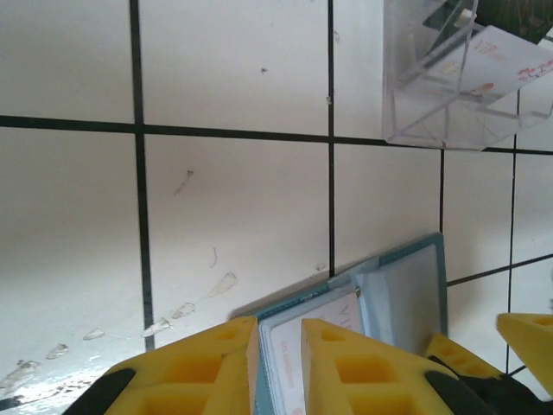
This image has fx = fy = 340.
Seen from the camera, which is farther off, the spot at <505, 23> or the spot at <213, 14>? The spot at <505, 23>.
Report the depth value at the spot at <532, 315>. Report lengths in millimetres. 224mm.
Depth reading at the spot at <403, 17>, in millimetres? 203mm.
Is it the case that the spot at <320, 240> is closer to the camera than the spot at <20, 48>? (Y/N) N.
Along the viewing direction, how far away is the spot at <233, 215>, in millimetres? 162mm.
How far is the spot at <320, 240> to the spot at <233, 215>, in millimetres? 54mm.
